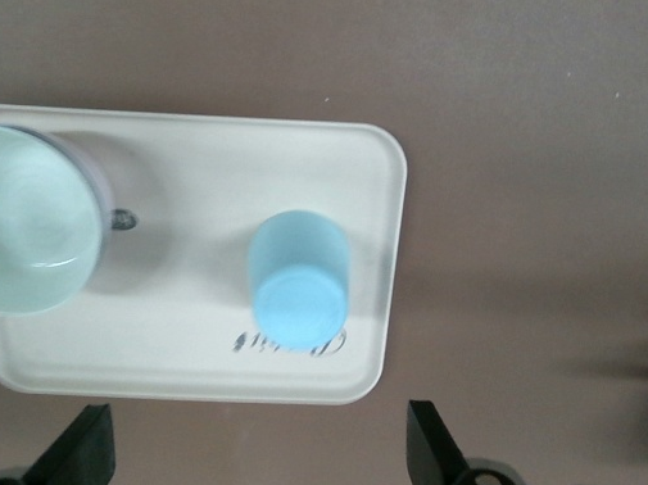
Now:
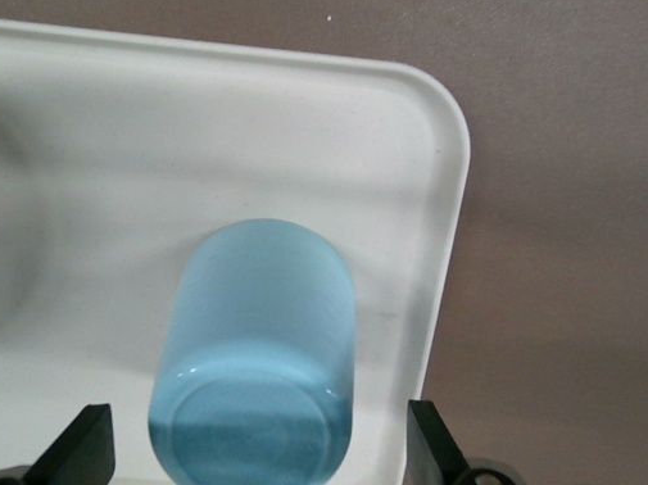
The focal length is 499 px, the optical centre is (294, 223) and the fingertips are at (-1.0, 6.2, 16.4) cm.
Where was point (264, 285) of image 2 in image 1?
[301, 241]
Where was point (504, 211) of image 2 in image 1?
[431, 199]
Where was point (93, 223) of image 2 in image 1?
[199, 218]
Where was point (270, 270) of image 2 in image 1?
[303, 234]
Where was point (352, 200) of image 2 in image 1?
[344, 198]
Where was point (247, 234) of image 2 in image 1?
[287, 217]
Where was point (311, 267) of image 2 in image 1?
[323, 233]
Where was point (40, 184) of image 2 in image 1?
[169, 197]
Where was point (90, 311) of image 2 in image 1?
[198, 268]
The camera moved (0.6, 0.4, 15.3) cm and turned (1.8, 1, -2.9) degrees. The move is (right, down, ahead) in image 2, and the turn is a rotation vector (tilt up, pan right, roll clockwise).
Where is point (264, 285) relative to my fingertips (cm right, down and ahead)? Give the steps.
In image 1: (301, 241)
Lens distortion: small, but the point shifts too little to triangulate reliably
Estimated depth ≈ 15.4 cm
Right of the camera = (x − centre x) × depth / focal length = (264 − 294) × 15.4 / 499 = -0.9 cm
Down from the camera = (y − centre y) × depth / focal length = (285 − 223) × 15.4 / 499 = 1.9 cm
From the fingertips = (right, down, depth) − fingertips = (-0.9, 1.9, 15.4) − (-1.0, 6.2, 16.4) = (0.1, -4.3, -1.0) cm
Between the fingers? no
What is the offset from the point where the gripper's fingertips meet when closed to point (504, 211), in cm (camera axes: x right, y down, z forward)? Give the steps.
In image 1: (431, 199)
Lens distortion: small
Without the rotation = (431, 199) rotated by (-1.8, -1, 2.9) degrees = (422, 221)
Parallax in x = 422 − 504 = -82 px
Pixels from centre = 422 − 294 = 128 px
Depth = (focal length × move right − pixels from centre × move ahead) / parallax = (499 × 0.6 − 128 × 15.3) / (-82) = (299.4 − 1958.4) / (-82) = -1659 / (-82) = 20.2 cm
Right of the camera = (x − centre x) × depth / focal length = (504 − 294) × 20.2 / 499 = 8.5 cm
Down from the camera = (y − centre y) × depth / focal length = (211 − 223) × 20.2 / 499 = -0.5 cm
From the fingertips = (right, down, depth) − fingertips = (8.5, -0.5, 20.2) − (-1.0, 6.2, 16.4) = (9.5, -6.7, 3.8) cm
Between the fingers? no
